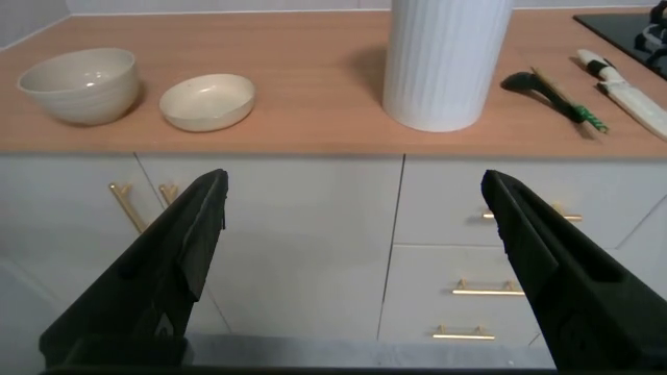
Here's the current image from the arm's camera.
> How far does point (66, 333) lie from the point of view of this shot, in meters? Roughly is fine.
0.07
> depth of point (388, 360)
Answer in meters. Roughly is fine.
0.93
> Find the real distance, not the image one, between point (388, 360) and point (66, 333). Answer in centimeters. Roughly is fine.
99
